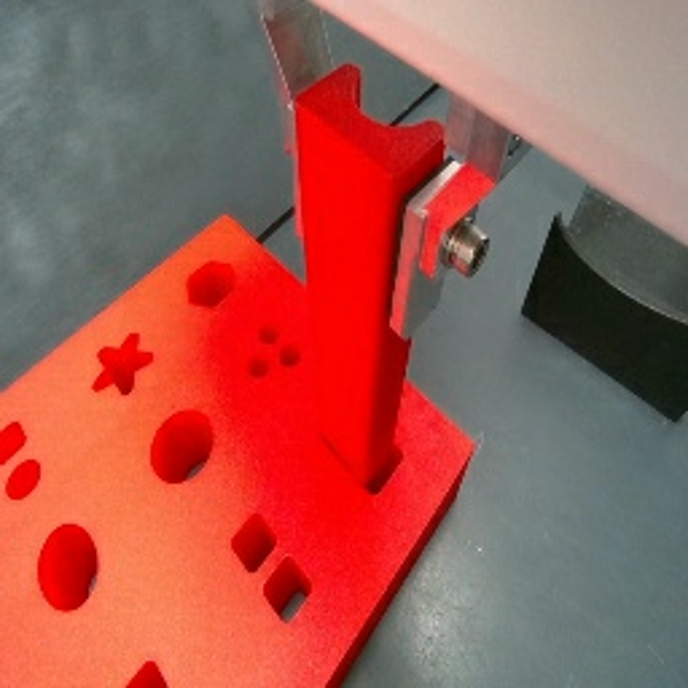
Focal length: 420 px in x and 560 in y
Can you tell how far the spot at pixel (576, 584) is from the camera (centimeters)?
24.6 centimeters.

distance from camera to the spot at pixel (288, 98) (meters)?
0.128 meters.

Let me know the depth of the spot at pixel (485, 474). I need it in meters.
0.280 meters.

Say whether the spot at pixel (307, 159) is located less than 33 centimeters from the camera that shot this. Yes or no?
Yes.

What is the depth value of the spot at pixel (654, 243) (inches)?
13.3 inches.

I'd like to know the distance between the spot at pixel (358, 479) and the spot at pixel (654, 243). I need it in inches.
11.6 inches.

